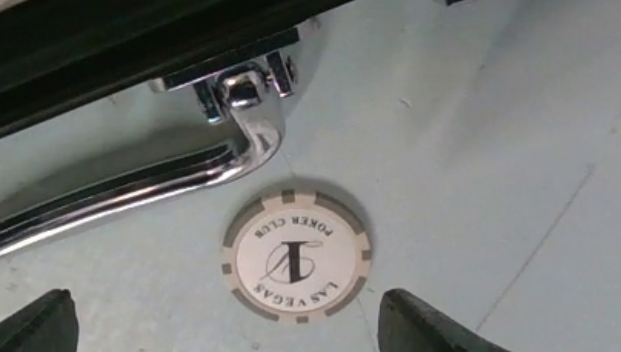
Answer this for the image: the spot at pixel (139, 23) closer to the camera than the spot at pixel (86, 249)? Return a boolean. True
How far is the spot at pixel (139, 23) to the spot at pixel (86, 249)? As the crow flies, the spot at pixel (139, 23) to the spot at pixel (86, 249) is 8.4 cm.
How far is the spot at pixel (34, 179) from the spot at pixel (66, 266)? The Euclidean distance from the spot at pixel (34, 179) to the spot at pixel (66, 266) measures 2.7 cm.
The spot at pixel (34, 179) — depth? The spot at pixel (34, 179) is at a depth of 16.7 cm.
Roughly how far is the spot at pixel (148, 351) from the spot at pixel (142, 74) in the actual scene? Taking depth into account, the spot at pixel (148, 351) and the spot at pixel (142, 74) are 9.9 cm apart.
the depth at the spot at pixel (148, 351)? The depth of the spot at pixel (148, 351) is 19.0 cm.
